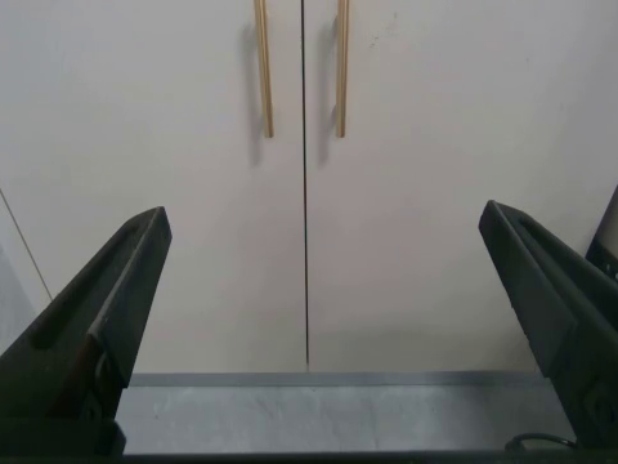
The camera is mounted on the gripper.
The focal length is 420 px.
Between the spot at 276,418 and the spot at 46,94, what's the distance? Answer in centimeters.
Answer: 66.7
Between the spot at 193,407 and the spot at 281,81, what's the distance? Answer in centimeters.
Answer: 66.1
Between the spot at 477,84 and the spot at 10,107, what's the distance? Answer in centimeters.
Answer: 52.0
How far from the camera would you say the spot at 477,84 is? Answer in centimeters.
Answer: 46.6
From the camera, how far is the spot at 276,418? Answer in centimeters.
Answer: 80.4
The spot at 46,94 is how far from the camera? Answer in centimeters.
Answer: 44.6
